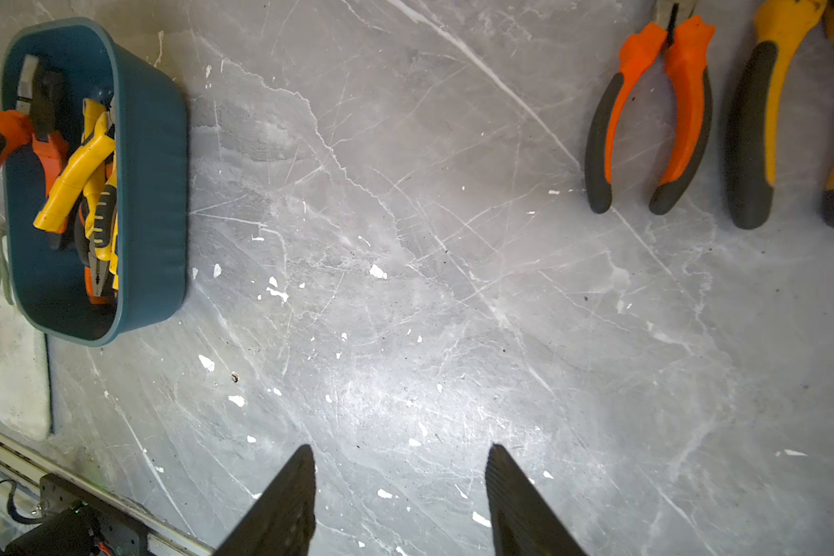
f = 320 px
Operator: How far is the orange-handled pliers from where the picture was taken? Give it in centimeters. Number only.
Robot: 16.3
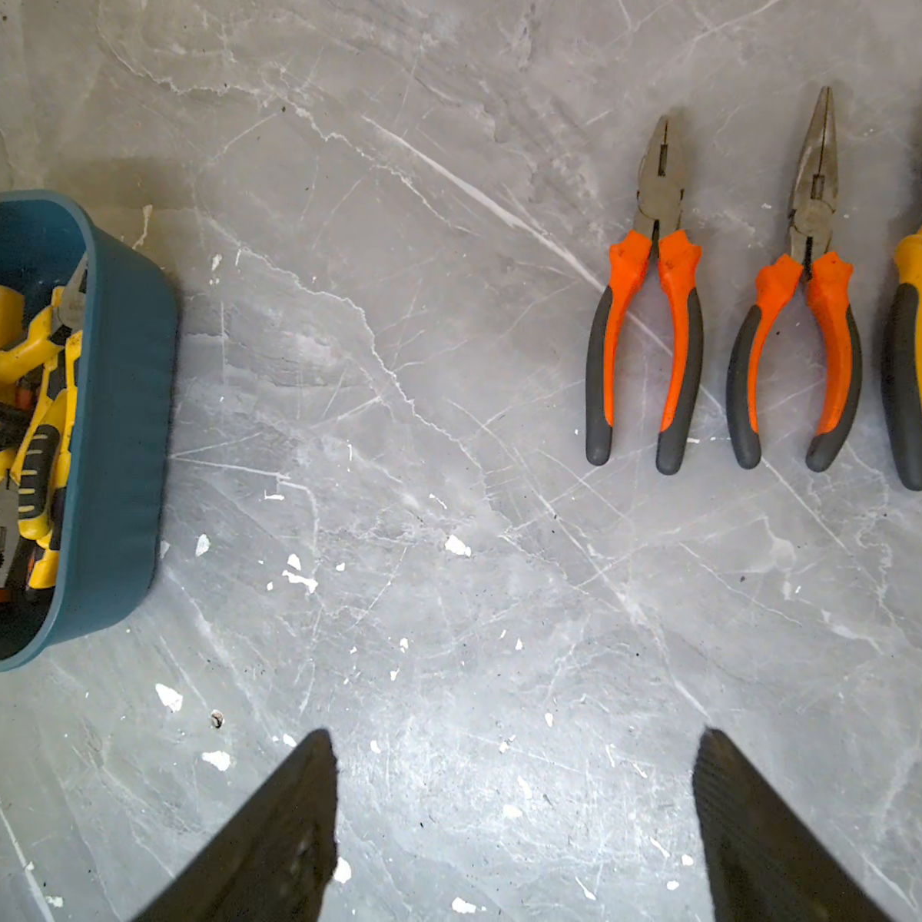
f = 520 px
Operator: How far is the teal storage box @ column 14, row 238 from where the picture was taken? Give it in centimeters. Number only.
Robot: 32.2
